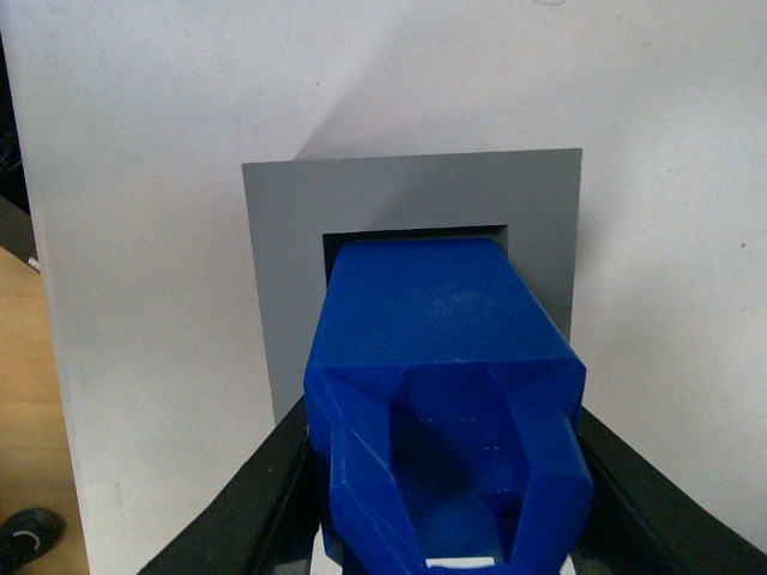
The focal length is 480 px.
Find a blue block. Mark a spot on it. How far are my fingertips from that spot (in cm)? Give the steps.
Where the fingertips would meet: pixel (421, 400), depth ≈ 10.0 cm
Blue block: pixel (444, 382), depth ≈ 7.2 cm
Ahead = object depth − fingertip depth = 7.2 − 10.0 = -2.8 cm
Right of the fingertips ≈ 0.1 cm
Down from the fingertips ≈ -0.9 cm
Distance = √(ahead² + right² + down²) = √((-2.8)² + 0.1² + (-0.9)²) = 2.9 cm
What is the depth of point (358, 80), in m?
0.195
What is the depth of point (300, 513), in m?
0.075
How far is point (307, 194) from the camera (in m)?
0.125
